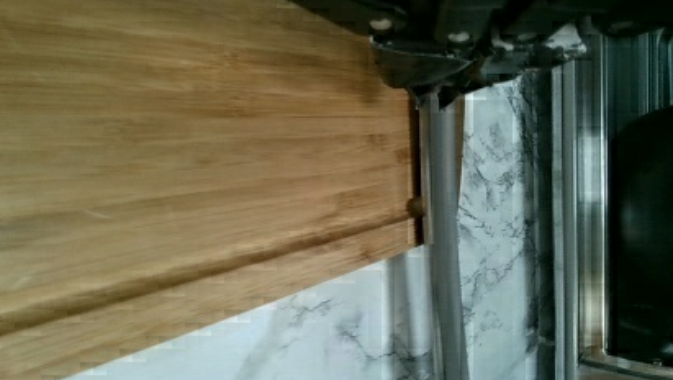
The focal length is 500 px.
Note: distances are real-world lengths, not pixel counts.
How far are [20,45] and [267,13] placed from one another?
0.075 metres

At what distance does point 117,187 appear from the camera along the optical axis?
13.2 cm

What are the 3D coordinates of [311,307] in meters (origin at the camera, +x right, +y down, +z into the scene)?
(-0.010, 0.050, 0.215)

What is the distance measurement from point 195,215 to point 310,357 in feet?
0.313

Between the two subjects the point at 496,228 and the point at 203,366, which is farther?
the point at 496,228

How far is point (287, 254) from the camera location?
6.98 inches

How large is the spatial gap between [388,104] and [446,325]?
10.2 centimetres

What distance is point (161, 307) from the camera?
5.61 inches

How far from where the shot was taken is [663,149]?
35.2 cm

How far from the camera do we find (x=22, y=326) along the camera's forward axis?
11.7 cm

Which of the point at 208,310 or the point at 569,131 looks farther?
the point at 569,131

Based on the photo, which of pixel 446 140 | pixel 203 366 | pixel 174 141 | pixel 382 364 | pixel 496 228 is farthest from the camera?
pixel 496 228

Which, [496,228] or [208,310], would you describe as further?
[496,228]

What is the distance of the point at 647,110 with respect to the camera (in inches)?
19.72

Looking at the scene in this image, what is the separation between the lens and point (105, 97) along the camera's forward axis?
128 millimetres

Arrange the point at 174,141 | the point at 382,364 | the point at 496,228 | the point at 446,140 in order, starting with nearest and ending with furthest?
the point at 174,141 → the point at 446,140 → the point at 382,364 → the point at 496,228

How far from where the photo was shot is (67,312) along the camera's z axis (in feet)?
0.408

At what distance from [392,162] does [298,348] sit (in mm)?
88

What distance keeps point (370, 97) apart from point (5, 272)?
0.141 metres

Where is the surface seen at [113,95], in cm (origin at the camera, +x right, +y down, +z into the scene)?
(-5.7, -2.4, 13.0)

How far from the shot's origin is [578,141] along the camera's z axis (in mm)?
363

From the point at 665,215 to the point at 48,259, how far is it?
0.364 metres

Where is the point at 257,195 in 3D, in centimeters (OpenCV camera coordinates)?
(-2.6, 0.2, 16.7)
